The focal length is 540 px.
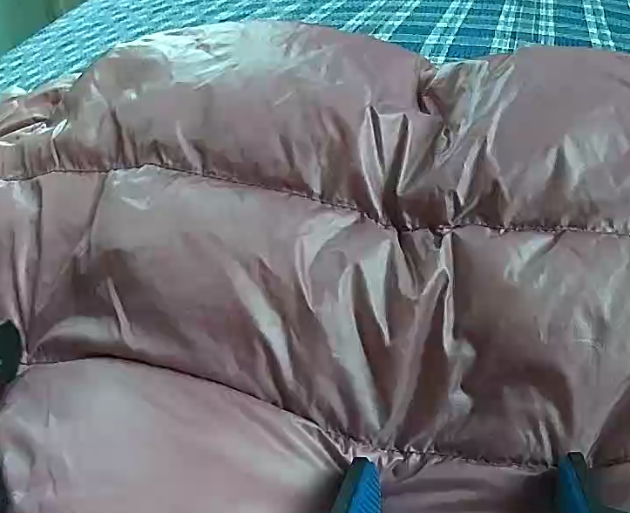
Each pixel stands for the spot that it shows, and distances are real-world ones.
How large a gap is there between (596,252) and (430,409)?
57 mm

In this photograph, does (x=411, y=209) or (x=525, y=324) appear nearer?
(x=525, y=324)

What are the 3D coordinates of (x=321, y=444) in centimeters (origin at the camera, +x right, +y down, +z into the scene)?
(0.1, 4.2, 11.7)

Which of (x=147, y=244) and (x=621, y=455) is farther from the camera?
(x=147, y=244)

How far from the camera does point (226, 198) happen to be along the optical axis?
0.149 metres

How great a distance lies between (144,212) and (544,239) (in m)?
0.109

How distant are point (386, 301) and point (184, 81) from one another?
0.104m

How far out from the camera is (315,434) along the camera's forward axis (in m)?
0.119

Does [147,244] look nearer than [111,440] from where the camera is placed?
No

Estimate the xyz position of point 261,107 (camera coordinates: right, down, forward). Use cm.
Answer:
(-1.8, -4.5, 15.9)

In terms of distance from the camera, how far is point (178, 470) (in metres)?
0.108

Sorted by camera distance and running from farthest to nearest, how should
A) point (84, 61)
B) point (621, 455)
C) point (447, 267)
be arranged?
1. point (84, 61)
2. point (447, 267)
3. point (621, 455)

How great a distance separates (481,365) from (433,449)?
0.073ft

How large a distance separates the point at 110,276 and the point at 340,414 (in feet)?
0.250

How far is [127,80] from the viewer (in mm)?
179

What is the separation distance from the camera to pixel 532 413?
108 millimetres

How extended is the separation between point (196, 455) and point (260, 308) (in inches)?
1.50

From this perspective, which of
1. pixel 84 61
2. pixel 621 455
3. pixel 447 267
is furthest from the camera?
pixel 84 61

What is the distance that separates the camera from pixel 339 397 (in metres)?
0.121

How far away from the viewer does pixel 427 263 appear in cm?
13.1

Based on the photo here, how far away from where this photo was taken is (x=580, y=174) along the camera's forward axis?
5.14 inches

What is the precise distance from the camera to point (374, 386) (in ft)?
0.397

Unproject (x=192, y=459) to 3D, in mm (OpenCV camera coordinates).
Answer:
(-29, 43, 111)
